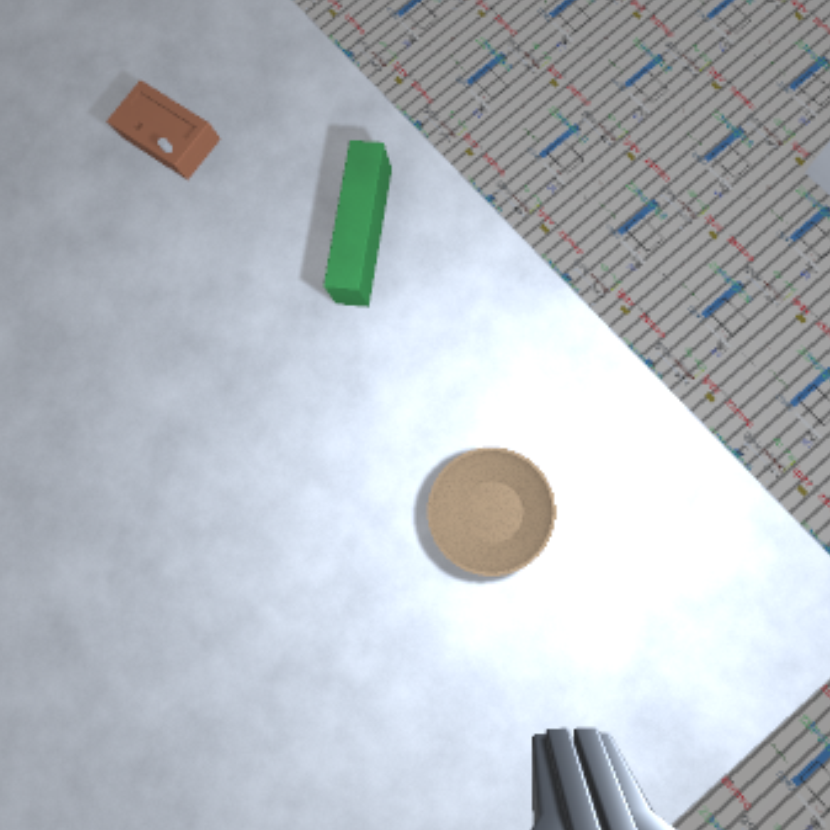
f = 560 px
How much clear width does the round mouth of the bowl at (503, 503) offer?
About 10.0 centimetres.
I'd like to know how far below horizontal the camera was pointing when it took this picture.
About 74°.
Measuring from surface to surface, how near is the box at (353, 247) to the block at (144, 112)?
About 14.8 centimetres.
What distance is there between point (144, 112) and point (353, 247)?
About 27.6 centimetres.
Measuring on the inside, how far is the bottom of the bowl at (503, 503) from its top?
About 2.5 centimetres.
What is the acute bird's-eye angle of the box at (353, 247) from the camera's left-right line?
About 81°.
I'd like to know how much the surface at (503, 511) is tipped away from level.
About 0°.
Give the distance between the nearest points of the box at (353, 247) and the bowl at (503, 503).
About 17.0 centimetres.
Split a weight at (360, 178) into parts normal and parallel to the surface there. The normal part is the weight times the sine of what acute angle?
About 90°.
